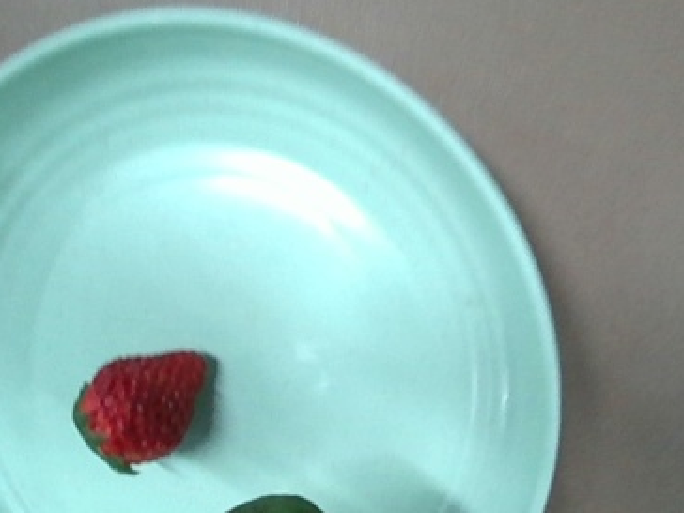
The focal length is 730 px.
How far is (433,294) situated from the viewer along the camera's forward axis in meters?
0.195

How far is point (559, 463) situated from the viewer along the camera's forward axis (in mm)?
198

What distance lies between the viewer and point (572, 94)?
193 mm

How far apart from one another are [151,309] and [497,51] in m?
0.119

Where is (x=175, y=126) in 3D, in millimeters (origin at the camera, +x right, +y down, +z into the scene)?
(-46, -36, 204)

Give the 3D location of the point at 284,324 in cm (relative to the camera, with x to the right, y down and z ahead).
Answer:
(-1.6, 1.9, 20.5)

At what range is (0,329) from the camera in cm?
21.9

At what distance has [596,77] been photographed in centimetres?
19.1

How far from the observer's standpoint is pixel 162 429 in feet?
0.629

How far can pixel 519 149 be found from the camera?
0.642ft

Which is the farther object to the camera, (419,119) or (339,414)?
(339,414)

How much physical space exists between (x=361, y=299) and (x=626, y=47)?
92mm

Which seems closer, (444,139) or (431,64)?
(444,139)

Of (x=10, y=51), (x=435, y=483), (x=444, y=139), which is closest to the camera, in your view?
(x=444, y=139)

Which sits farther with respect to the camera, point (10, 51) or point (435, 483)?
point (10, 51)

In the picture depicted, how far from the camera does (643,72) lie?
18.9 cm

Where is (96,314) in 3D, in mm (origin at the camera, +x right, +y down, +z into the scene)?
(-74, 18, 216)

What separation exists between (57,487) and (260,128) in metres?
0.128

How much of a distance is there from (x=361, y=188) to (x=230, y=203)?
38 millimetres

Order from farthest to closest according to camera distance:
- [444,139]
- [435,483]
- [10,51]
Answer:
1. [10,51]
2. [435,483]
3. [444,139]

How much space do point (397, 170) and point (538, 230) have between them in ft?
0.134

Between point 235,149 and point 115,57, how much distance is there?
3.9cm

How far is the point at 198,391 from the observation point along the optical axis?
0.208 metres
